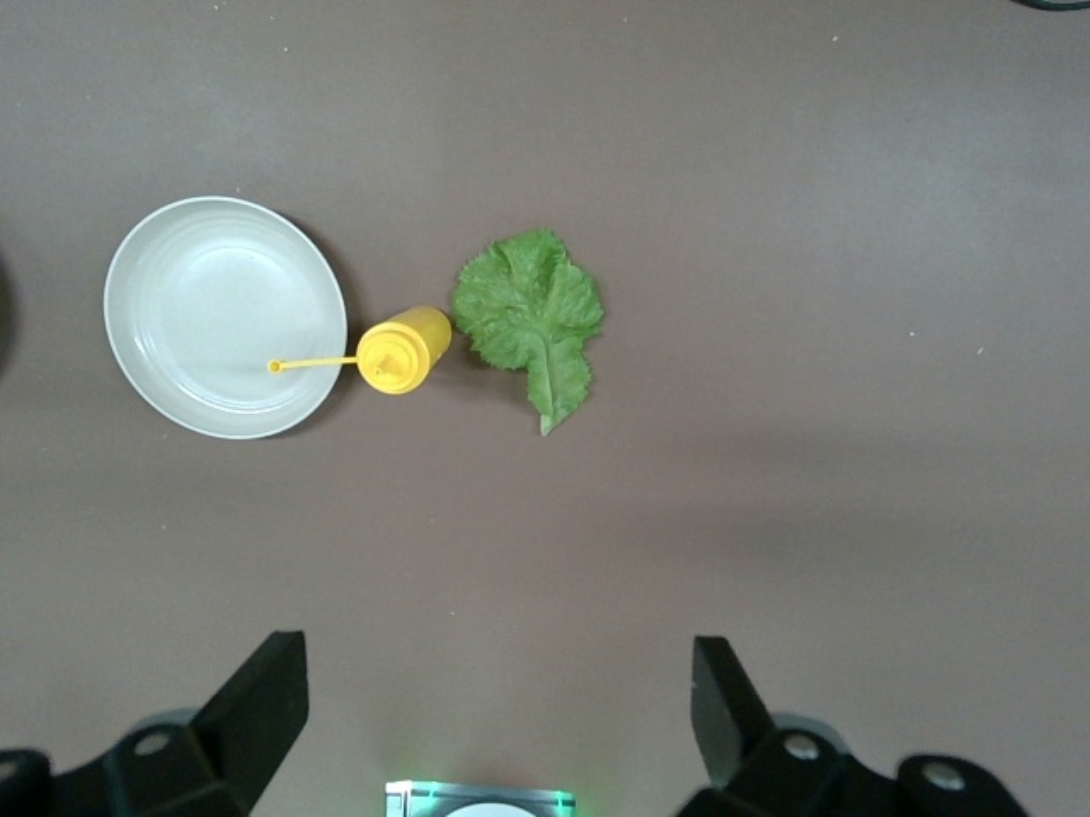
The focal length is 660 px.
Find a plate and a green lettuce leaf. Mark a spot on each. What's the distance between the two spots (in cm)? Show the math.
Plate: at (222, 288), depth: about 54.9 cm
Green lettuce leaf: at (528, 307), depth: about 55.0 cm
Offset across the image: about 25.8 cm
Depth offset = 55.0 - 54.9 = 0.1 cm
Straight-line distance = sqrt(offset across the image^2 + depth offset^2) = sqrt(25.8^2 + 0.1^2) = 25.8 cm
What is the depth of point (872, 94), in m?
0.53
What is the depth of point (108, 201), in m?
0.54
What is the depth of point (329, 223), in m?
0.55
